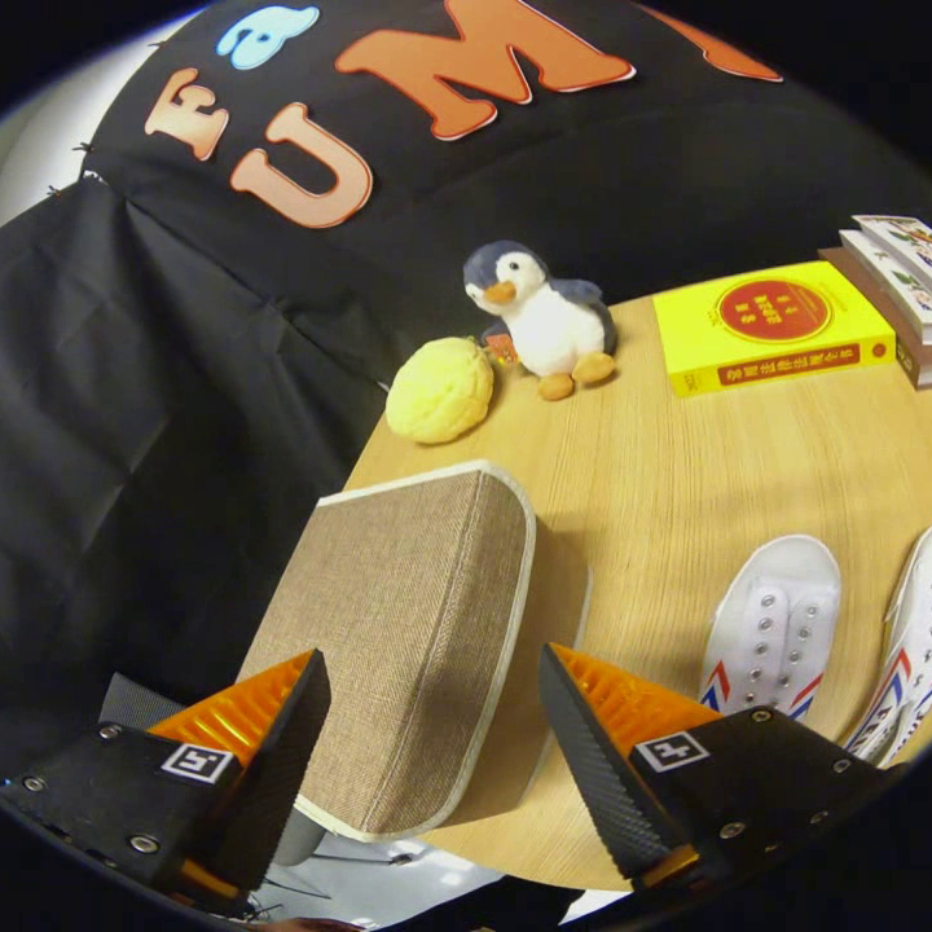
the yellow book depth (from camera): 29.6 cm.
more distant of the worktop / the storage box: The worktop.
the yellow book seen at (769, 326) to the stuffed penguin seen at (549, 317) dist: 25.9 cm.
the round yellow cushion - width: 13.7 cm.
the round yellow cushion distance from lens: 54.3 cm.
